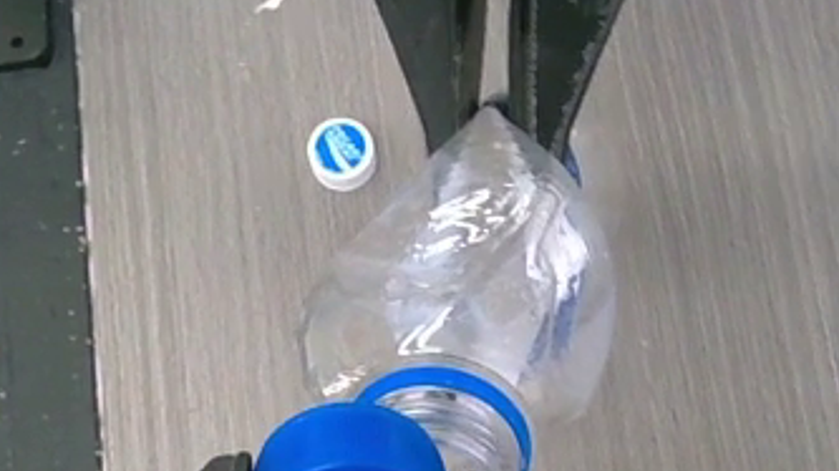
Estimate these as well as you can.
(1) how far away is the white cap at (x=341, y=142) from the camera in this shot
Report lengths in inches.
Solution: 18 inches
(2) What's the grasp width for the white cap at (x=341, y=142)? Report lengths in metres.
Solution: 0.03 metres
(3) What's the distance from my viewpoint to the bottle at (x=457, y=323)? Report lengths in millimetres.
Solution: 173 millimetres
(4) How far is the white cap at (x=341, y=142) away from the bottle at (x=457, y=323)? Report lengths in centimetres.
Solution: 29 centimetres
